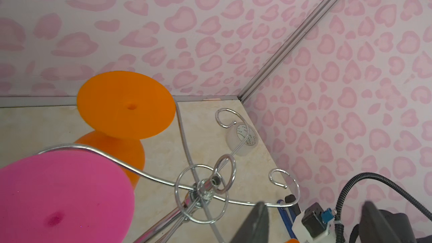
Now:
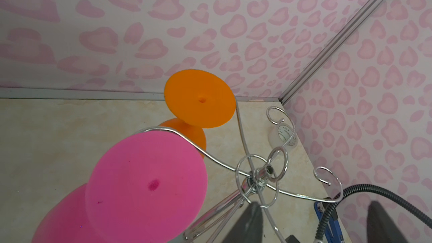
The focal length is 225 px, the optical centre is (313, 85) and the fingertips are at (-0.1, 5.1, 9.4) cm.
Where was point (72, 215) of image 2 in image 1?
out of view
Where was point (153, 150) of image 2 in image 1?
[54, 175]
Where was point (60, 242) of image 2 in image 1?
out of view
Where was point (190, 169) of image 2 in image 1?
[110, 192]
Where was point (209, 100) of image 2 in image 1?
[141, 106]
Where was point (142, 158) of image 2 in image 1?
[36, 188]
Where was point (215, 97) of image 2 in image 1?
[148, 103]
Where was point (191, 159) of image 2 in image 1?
[111, 180]
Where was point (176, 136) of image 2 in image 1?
[90, 154]
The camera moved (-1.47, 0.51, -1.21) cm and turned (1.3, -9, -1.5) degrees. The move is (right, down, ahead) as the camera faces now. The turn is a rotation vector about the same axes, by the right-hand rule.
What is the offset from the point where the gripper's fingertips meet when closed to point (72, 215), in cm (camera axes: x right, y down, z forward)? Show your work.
In image 1: out of view, so can't triangulate
Estimated depth ~ 19.2 cm
Right of the camera ~ -20.6 cm
Down from the camera ~ 10.4 cm
Offset = (right, down, depth) - fingertips = (-20.6, 10.4, 19.2) - (-0.1, 5.1, 9.4) = (-20.5, 5.3, 9.8) cm
Would the fingertips close on that exact spot? no
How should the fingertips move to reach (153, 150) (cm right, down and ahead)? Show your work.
In image 1: (54, 175)
Lens distortion: small
With the camera's turn undone = (54, 175) rotated by (-1.3, 9, 1.5) degrees = (121, 162)
Parallax in x = 121 - 153 = -32 px
Pixels from centre = 121 - 313 = -192 px
Depth = (focal length * move right - pixels from centre * move ahead) / parallax = (225 * (-1.47) - (-192) * (-1.21)) / (-32) = (-330.75 - 232.32) / (-32) = -563.07 / (-32) = 17.6 cm
Right of the camera ~ -12.5 cm
Down from the camera ~ 4.7 cm
Offset = (right, down, depth) - fingertips = (-12.5, 4.7, 17.6) - (-0.1, 5.1, 9.4) = (-12.4, -0.4, 8.2) cm
Would the fingertips close on that exact spot? no
